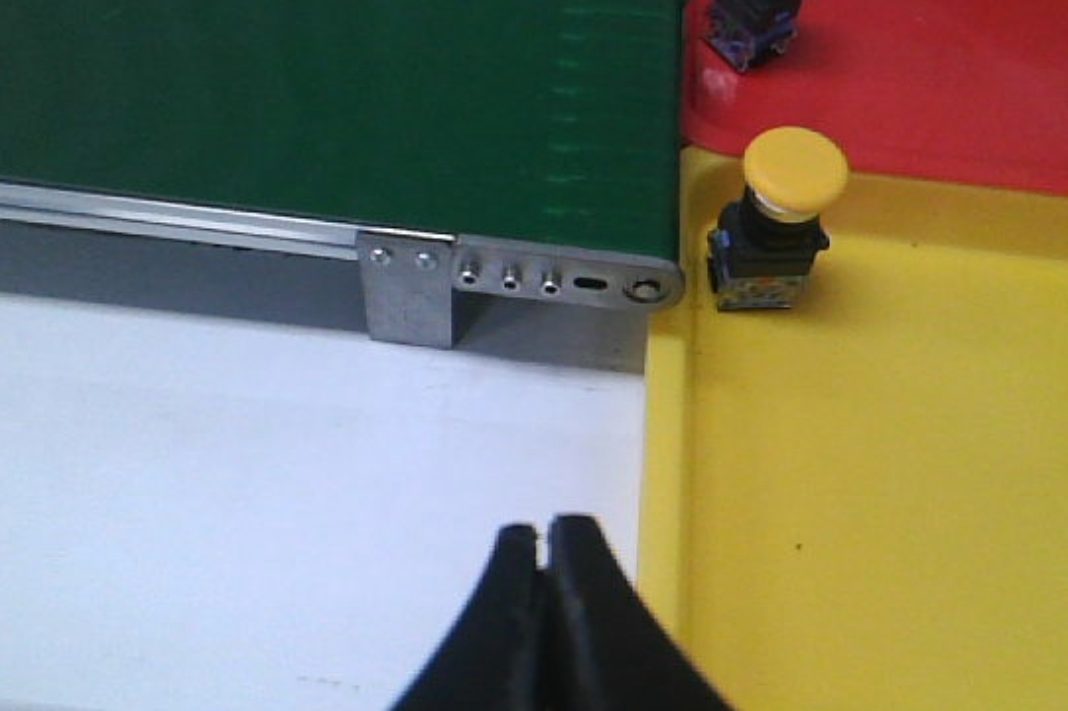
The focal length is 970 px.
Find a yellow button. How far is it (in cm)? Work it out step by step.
Position in the image: (795, 168)
Endpoints: (760, 134), (830, 204)
Size in the image = sqrt((830 - 760)^2 + (204 - 134)^2) = 99 px
True size: about 3.6 cm
Depth = focal length * true size / size in the image = 970 * 3.6 / 99 = 35.3 cm
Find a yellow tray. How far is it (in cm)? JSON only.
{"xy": [909, 536], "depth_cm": 35.4}
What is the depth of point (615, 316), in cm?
39.9
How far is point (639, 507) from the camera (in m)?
0.335
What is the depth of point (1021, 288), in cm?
41.8
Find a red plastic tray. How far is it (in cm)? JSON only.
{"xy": [974, 50], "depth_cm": 49.7}
